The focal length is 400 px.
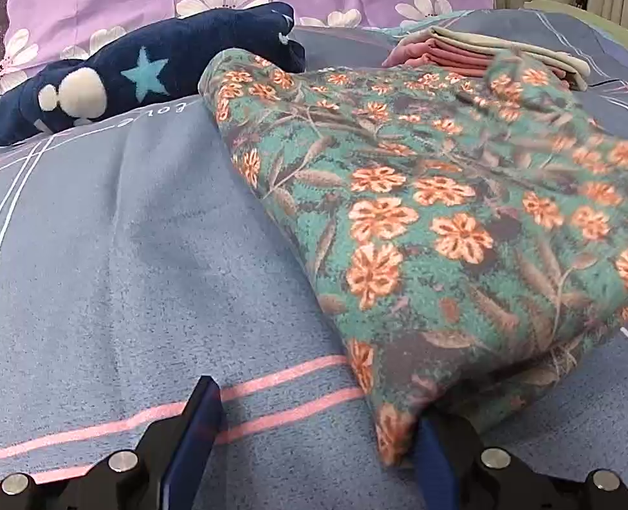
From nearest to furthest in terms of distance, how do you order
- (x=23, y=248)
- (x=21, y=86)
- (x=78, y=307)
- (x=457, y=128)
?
(x=78, y=307)
(x=23, y=248)
(x=457, y=128)
(x=21, y=86)

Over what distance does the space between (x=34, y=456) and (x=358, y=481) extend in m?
0.104

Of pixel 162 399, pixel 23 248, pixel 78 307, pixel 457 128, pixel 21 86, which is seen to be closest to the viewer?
pixel 162 399

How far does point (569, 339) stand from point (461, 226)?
4.8 centimetres

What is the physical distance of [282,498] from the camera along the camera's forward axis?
0.092m

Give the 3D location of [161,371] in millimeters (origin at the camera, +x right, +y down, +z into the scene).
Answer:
(-49, 37, 115)

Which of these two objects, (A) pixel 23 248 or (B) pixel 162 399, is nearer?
(B) pixel 162 399

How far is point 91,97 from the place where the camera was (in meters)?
0.342

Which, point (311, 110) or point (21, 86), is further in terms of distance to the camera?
point (21, 86)

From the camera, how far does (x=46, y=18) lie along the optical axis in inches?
27.50

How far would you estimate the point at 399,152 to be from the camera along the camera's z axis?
0.550 ft

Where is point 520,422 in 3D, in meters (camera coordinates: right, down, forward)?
(0.067, 0.053, 0.105)

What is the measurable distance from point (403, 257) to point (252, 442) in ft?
0.225

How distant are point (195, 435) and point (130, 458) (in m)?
0.020

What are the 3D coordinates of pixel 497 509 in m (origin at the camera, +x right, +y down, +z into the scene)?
(0.035, 0.047, 0.057)

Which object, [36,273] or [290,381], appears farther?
[36,273]

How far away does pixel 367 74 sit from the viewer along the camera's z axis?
309mm

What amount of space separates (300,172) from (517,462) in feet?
0.411

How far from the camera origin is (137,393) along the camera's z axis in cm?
11.0

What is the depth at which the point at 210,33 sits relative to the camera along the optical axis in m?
0.334

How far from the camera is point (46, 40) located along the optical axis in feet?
2.332

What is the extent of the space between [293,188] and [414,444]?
0.101 m

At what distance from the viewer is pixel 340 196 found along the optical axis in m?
0.136
